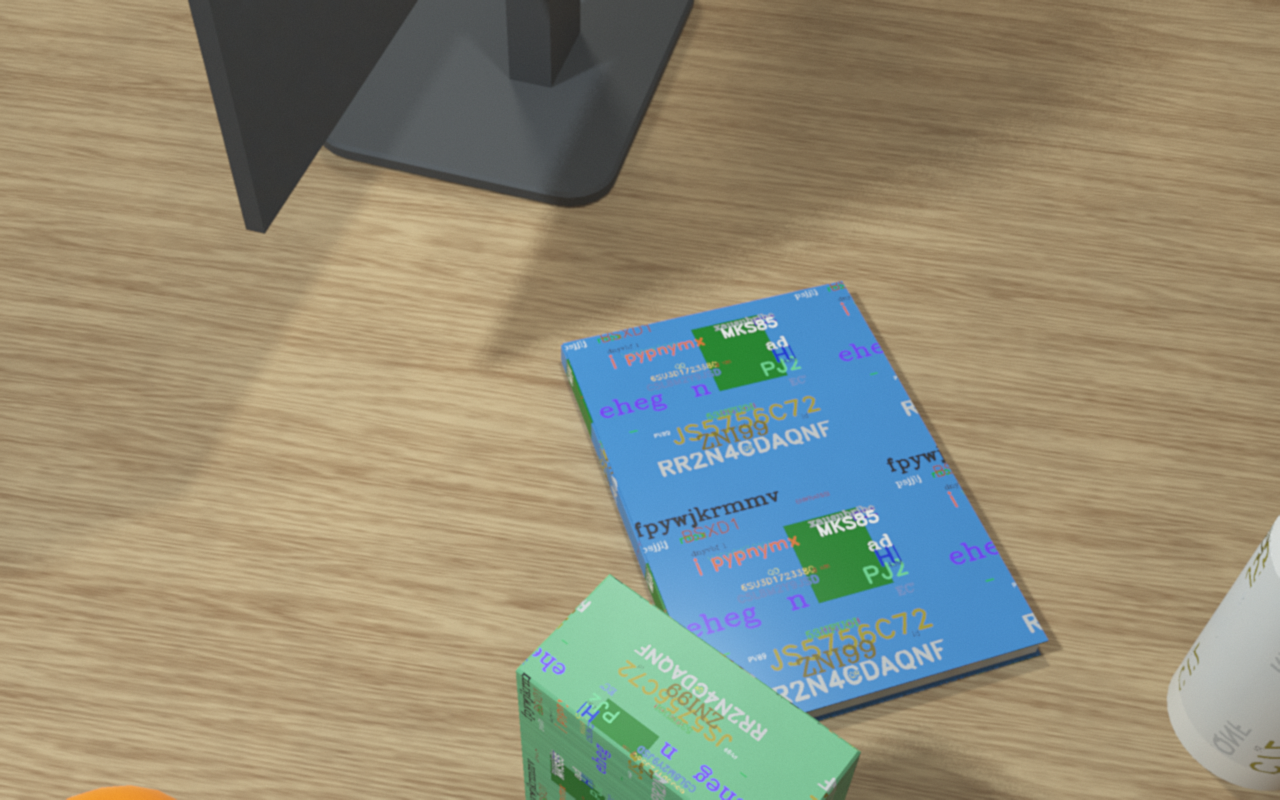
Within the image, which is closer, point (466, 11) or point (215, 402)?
point (215, 402)

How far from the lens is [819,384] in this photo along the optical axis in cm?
66.6

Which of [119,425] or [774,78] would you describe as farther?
[774,78]

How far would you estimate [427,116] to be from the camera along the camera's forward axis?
78.4cm

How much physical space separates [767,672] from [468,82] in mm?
400

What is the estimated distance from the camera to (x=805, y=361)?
0.675m

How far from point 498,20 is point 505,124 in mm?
95

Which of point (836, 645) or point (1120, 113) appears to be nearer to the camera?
point (836, 645)

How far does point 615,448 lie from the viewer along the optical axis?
638mm

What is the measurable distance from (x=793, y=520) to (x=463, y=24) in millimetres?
391

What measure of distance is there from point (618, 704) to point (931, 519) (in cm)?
27.6

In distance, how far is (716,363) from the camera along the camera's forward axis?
672 mm

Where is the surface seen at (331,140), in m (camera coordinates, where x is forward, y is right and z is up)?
(0.770, -0.167, 0.141)

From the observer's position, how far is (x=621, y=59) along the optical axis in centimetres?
82.1

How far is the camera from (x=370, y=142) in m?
0.769

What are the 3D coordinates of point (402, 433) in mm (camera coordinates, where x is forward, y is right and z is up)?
(656, -110, -15)

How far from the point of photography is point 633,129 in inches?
30.87
